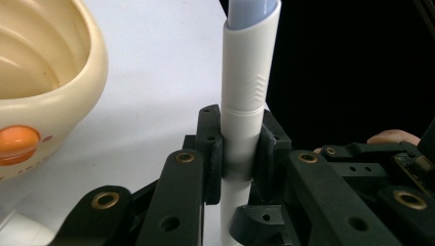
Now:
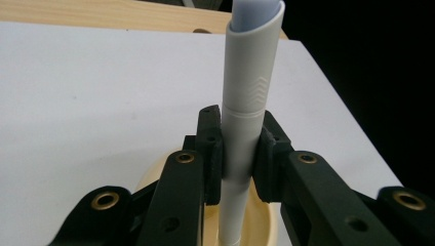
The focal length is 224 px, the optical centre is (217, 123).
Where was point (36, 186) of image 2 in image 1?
out of view
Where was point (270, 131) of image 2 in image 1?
on the gripper
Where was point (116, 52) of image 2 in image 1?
out of view
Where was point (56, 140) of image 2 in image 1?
out of view
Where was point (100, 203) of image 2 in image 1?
on the gripper
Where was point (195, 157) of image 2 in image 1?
on the gripper
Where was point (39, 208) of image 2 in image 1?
out of view
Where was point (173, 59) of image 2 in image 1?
out of view
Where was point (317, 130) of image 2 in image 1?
[207, 56]
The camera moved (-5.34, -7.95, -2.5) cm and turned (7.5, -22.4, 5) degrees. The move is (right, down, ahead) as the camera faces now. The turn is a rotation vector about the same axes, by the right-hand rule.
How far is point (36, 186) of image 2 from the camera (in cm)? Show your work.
In image 1: out of view, so can't triangulate
Depth ≈ 18.7 cm
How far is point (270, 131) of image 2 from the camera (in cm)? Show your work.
In image 1: it moves with the camera, so can't triangulate
Depth ≈ 9.1 cm
